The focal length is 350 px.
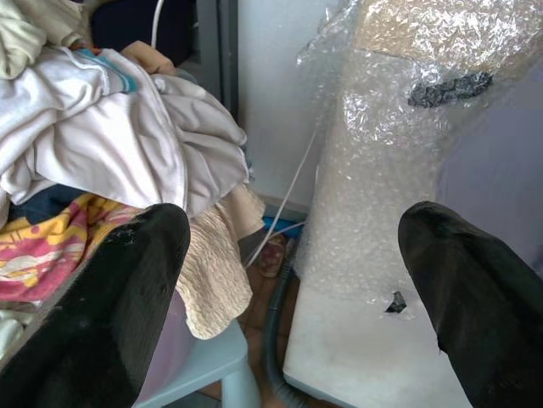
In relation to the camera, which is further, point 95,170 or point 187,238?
point 95,170

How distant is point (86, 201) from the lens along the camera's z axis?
0.974 feet

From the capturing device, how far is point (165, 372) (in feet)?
1.62

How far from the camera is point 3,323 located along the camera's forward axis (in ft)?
0.88

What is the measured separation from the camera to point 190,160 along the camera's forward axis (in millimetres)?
360

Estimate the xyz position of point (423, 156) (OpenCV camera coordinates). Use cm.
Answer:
(12.4, -3.9, 28.9)

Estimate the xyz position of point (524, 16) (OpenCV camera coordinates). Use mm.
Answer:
(160, -121, 223)

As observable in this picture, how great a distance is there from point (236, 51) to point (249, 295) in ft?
2.21

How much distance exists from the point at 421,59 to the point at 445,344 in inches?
9.17

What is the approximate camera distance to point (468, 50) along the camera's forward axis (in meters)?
0.24

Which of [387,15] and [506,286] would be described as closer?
[506,286]

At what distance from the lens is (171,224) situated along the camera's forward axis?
0.09m

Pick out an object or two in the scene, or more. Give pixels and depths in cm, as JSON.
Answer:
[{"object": "ribbed cream knit", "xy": [213, 272], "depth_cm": 38.0}]

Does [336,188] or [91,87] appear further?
[336,188]

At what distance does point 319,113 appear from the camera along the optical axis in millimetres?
337

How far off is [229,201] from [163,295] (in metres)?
0.36

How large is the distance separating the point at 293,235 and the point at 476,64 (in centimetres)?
82.9

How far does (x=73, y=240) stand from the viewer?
286 mm
